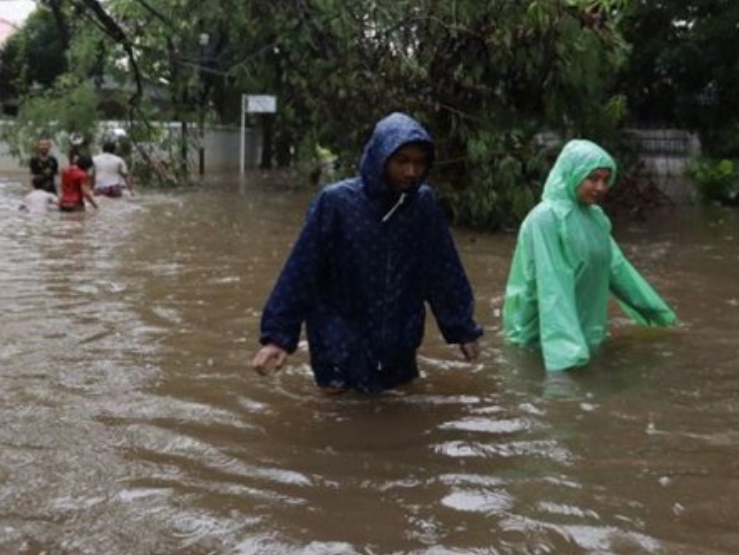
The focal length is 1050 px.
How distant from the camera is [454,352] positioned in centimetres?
607

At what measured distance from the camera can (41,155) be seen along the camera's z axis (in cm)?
1579

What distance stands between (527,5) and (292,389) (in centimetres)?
740

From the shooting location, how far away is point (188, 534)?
329 cm

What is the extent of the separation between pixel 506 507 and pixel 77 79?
1843 centimetres

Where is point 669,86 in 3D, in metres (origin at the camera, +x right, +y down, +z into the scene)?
(7.84, -5.01, 27.09)

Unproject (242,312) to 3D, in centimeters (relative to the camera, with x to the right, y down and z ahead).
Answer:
(-86, 24, 728)

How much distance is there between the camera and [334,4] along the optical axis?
7.20 m

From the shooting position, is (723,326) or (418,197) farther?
(723,326)

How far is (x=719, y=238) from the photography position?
1281cm

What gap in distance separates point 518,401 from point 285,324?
3.92 feet

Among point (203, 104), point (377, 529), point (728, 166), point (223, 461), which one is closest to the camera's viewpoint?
point (377, 529)

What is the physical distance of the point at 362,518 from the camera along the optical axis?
342cm

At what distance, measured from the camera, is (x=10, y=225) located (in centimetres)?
1323

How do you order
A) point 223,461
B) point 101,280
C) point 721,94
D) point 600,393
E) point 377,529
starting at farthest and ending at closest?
point 721,94 → point 101,280 → point 600,393 → point 223,461 → point 377,529

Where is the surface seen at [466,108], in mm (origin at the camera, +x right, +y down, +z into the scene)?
(1219, -2124, 13176)

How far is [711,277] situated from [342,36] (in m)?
4.00

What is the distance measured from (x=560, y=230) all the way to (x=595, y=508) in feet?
7.67

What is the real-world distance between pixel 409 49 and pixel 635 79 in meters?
17.2

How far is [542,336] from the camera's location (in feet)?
17.8

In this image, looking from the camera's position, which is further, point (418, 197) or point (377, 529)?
point (418, 197)

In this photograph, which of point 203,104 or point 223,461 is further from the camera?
point 203,104

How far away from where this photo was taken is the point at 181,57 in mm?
7140
